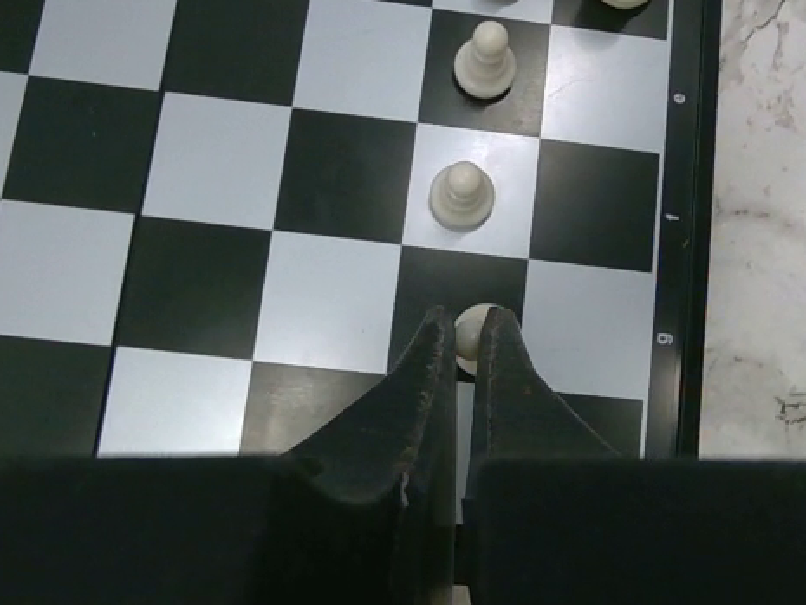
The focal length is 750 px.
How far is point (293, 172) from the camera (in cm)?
18.5
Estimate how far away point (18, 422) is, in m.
0.17
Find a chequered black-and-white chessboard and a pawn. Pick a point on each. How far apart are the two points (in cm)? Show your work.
Chequered black-and-white chessboard: at (127, 9), depth ≈ 18.9 cm
Pawn: at (484, 66), depth ≈ 18.3 cm
Difference across the image ≈ 9.2 cm
Depth difference = 18.9 − 18.3 = 0.6 cm
Distance = √(difference across the image² + depth difference²) = √(9.2² + 0.6²) = 9.2 cm
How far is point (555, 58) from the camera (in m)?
0.20
